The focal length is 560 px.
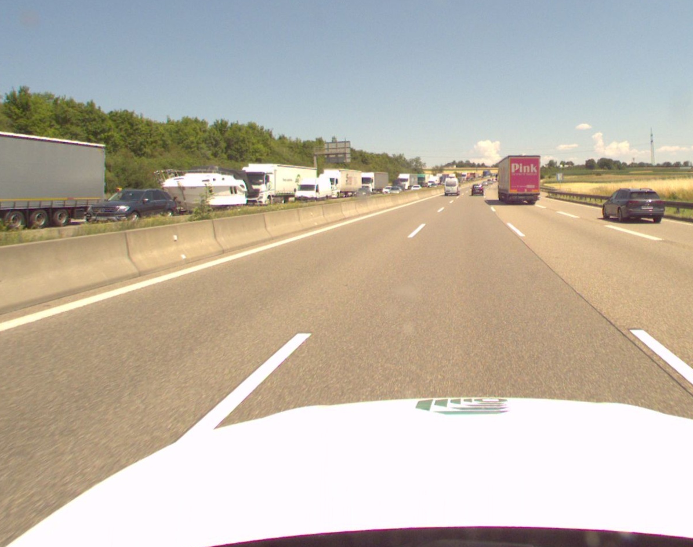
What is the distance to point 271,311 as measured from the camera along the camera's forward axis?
7542 millimetres

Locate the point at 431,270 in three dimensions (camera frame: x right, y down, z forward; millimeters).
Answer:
(1617, -51, 10272)

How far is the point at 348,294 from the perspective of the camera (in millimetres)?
8425

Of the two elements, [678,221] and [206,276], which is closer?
[206,276]

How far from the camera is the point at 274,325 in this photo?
675 cm

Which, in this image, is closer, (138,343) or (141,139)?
(138,343)

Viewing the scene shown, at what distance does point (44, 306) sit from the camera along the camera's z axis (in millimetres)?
8613

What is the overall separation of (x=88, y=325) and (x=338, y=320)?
2.83m

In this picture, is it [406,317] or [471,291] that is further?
[471,291]

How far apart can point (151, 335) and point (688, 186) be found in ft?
107

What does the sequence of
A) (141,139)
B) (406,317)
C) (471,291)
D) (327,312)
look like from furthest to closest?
(141,139) → (471,291) → (327,312) → (406,317)

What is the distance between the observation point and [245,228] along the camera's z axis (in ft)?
53.5

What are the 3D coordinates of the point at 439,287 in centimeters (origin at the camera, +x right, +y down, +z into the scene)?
(149, 21, 867)

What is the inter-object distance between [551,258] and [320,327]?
271 inches

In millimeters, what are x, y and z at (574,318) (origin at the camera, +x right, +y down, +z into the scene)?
(2643, 528, 6226)

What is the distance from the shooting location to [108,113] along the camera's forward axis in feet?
240

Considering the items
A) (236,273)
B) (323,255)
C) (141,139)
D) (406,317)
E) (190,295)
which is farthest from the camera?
(141,139)

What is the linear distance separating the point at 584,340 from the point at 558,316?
108 cm

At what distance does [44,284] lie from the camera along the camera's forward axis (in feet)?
29.5

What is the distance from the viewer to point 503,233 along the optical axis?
1809 cm

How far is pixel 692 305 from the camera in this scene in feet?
21.7

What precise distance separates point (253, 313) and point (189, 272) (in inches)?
169

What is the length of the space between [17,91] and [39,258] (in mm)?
62297
